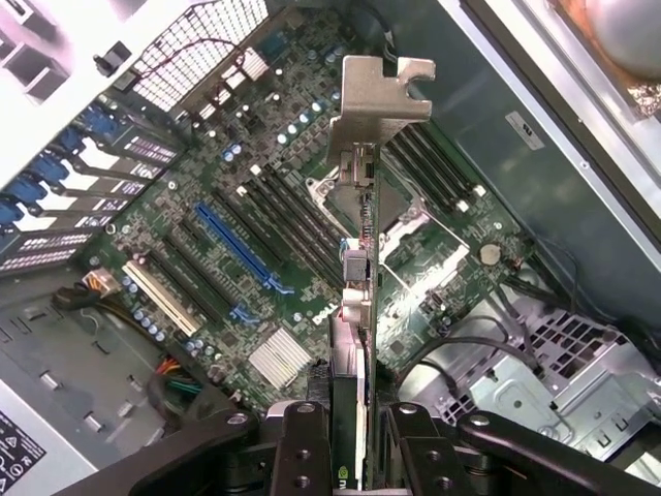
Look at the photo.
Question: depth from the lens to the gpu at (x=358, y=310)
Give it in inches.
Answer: Roughly 6.0 inches

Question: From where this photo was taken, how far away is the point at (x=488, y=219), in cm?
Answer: Roughly 37.8 centimeters

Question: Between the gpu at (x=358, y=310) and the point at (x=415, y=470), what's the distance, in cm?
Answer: Roughly 7.8 centimeters

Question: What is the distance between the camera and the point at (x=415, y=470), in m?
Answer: Roughly 0.076 meters

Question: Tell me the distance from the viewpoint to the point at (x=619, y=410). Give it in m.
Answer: Roughly 0.315 meters

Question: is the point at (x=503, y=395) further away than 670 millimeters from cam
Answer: No

